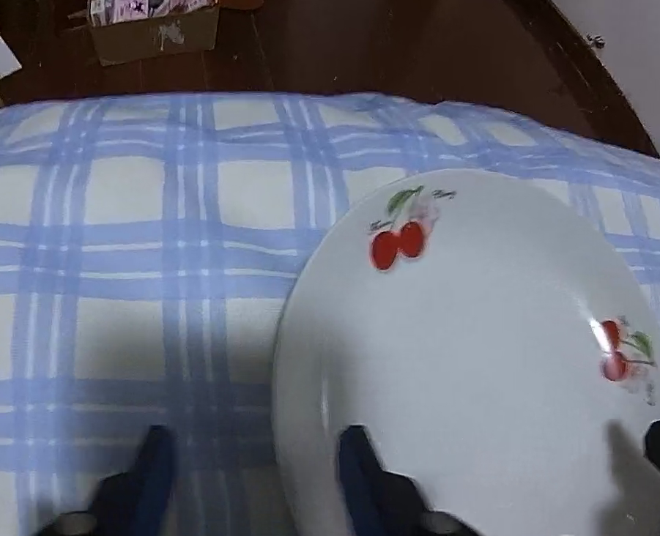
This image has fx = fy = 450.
quick q: the spot at pixel column 228, row 466 under 3 inches from the cam? Return a boolean. -> False
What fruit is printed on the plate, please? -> Cherries
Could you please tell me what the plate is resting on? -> The plate is resting on a blue and white checked cloth.
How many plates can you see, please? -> One
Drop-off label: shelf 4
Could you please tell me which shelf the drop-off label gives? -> Shelf 4
how far away is the spot at pixel column 392, row 303 from the camera in this shot
[inches] Use a full sentence. -> Along the camera's viewing axis, the spot at pixel column 392, row 303 is 6.6 inches out.
